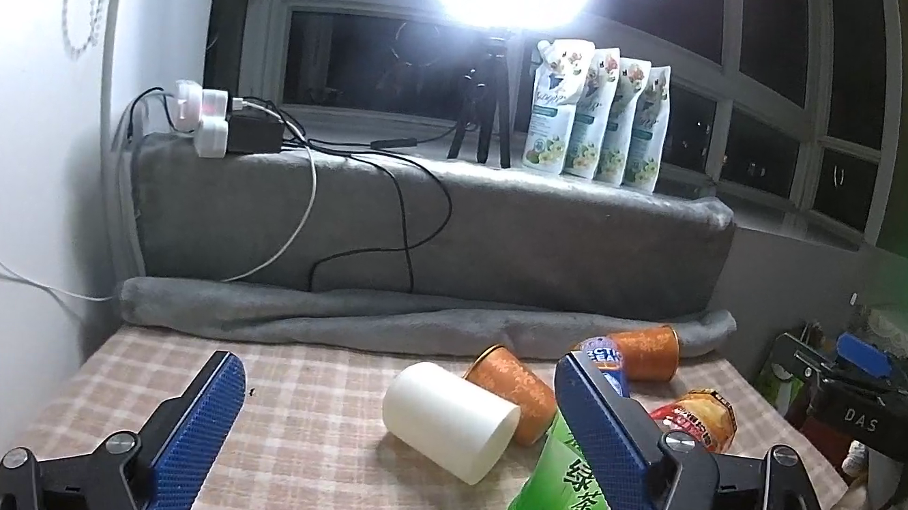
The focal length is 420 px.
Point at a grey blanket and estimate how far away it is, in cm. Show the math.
Pixel: (394, 322)
Opposite edges: (387, 352), (391, 292)
Size in the image = √((391 − 387)² + (352 − 292)²) = 60 px
True size ≈ 6.8 cm
Distance from the camera = focal length × true size ÷ size in the image = 420 × 6.8 ÷ 60 = 47.6 cm
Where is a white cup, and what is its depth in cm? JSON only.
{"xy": [436, 412], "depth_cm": 28.8}
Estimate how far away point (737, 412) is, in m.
0.355
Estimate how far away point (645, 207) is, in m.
0.468
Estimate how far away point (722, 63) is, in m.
1.110
